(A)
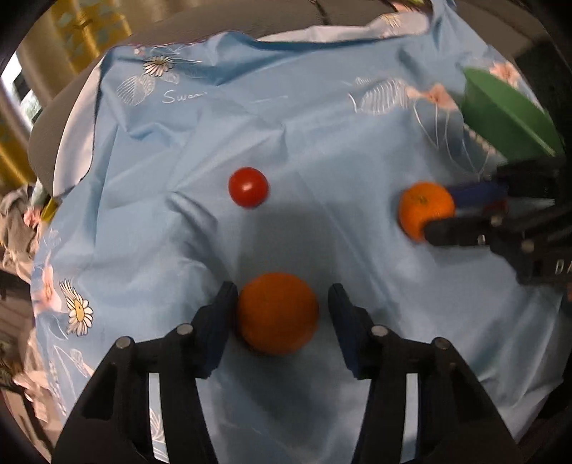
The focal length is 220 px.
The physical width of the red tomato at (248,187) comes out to three centimetres.
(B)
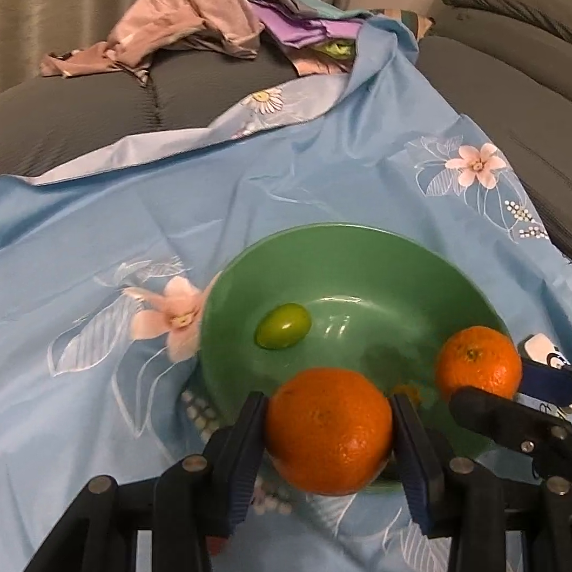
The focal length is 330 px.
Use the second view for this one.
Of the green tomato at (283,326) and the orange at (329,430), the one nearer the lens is the orange.
